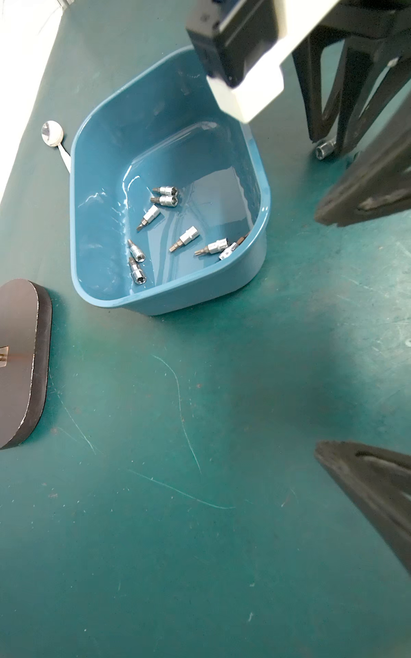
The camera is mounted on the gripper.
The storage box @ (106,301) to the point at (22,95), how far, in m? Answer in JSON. {"estimate_m": 0.624}
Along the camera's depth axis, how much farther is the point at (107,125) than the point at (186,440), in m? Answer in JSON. {"estimate_m": 0.055}
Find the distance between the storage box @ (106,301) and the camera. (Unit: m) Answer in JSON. {"estimate_m": 0.178}
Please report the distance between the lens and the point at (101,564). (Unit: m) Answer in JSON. {"estimate_m": 0.201}
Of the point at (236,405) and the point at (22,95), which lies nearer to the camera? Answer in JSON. {"estimate": "point at (236,405)"}
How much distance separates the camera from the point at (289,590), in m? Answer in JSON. {"estimate_m": 0.150}
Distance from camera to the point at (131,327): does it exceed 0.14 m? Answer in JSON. {"estimate": true}
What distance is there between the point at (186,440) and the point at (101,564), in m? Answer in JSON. {"estimate_m": 0.132}
